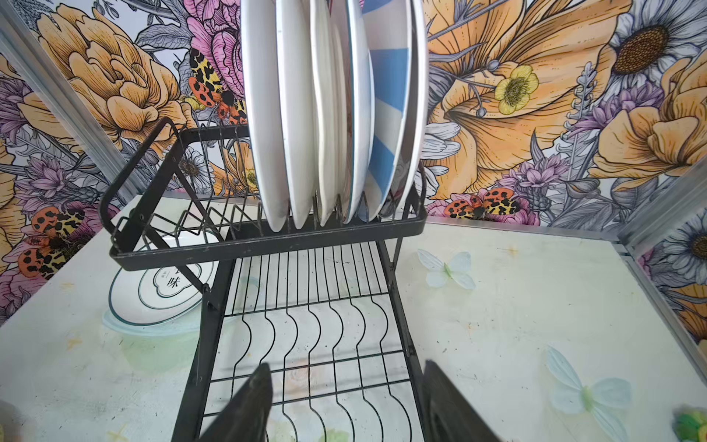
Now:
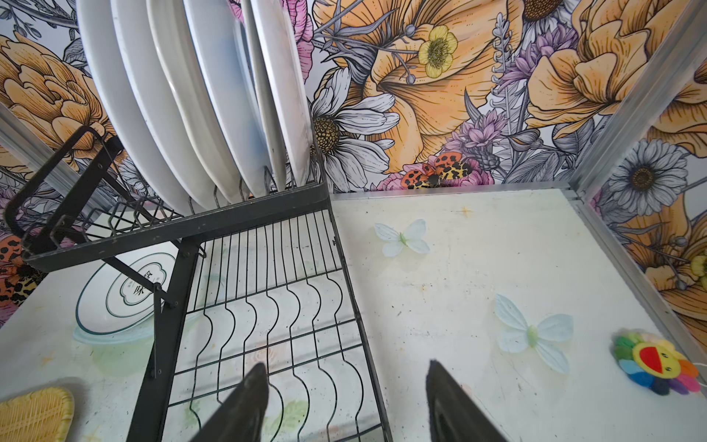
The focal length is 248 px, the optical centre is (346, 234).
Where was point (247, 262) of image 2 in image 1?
[287, 269]
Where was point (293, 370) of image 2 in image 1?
[336, 397]
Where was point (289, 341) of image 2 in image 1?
[332, 365]
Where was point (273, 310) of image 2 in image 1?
[315, 327]
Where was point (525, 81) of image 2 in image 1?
[598, 131]
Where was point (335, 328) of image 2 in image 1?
[380, 357]
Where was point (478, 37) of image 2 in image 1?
[561, 81]
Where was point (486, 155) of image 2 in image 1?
[539, 197]
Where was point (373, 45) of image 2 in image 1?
[451, 73]
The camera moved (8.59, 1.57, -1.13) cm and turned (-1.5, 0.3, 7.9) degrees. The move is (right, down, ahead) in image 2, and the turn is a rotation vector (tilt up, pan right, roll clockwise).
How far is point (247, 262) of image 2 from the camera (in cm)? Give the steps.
Same point in image 1: (287, 269)
Lens distortion: small
With the camera's turn undone = (287, 269) rotated by (1.5, -0.3, -7.9) degrees = (291, 270)
Shift in x = 291 - 247 = 44 px
Pixels from centre = 291 - 346 = -55 px
Depth = (focal length * move right - pixels from centre * move ahead) / shift = (248 * 8.59 - (-55) * (-1.13)) / 44 = (2130.32 - 62.15) / 44 = 2068.17 / 44 = 47.0 cm
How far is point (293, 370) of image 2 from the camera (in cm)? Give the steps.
Same point in image 1: (336, 397)
Lens distortion: small, but non-square pixels can throw off triangulation
Estimated depth: about 35.3 cm
